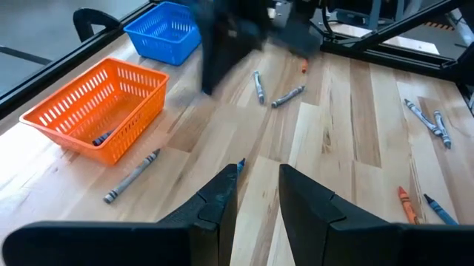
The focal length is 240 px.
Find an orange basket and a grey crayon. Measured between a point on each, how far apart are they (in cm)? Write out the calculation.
Orange basket: at (111, 100), depth ~ 38.6 cm
Grey crayon: at (109, 198), depth ~ 27.7 cm
Offset across the image ~ 14.2 cm
Depth offset = 38.6 - 27.7 = 10.9 cm
Total distance = sqrt(offset across the image**2 + depth offset**2) = sqrt(14.2**2 + 10.9**2) = 17.9 cm
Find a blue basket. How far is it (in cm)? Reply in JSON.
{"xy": [164, 32], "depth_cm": 54.2}
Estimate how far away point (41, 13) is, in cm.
234.5
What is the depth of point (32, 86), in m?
0.37
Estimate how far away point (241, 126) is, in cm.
37.5
